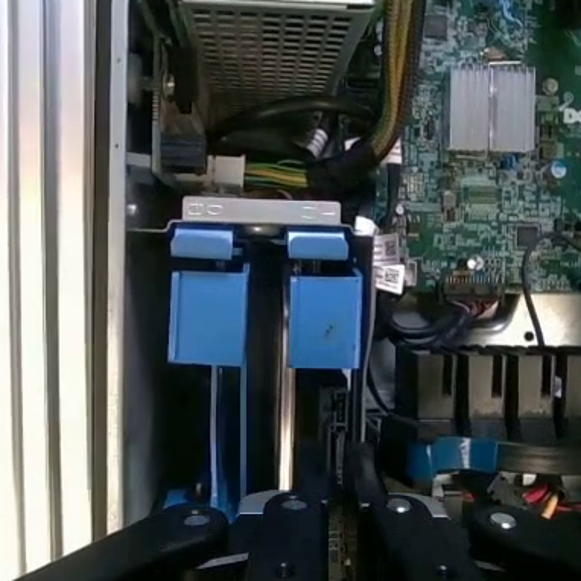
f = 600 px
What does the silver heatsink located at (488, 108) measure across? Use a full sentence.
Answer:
The width across the silver heatsink located at (488, 108) works out to 0.046 m.
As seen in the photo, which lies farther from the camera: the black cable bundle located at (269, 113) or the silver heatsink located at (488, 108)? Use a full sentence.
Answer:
Depth comparison of the black cable bundle located at (269, 113) and the silver heatsink located at (488, 108): the farther is the silver heatsink.
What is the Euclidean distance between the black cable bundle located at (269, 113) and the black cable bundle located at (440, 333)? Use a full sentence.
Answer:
Measured point to point, the black cable bundle located at (269, 113) and the black cable bundle located at (440, 333) are 0.144 m apart.
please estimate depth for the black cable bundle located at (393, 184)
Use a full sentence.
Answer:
Judging by eye, the black cable bundle located at (393, 184) is 0.255 m from the camera.
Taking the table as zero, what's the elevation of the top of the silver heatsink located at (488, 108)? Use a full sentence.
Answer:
Measured up from the table, the highest point of the silver heatsink located at (488, 108) is at 0.027 m.
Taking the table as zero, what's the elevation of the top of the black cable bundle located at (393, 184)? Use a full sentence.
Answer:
The top of the black cable bundle located at (393, 184) is 0.072 m above the table.
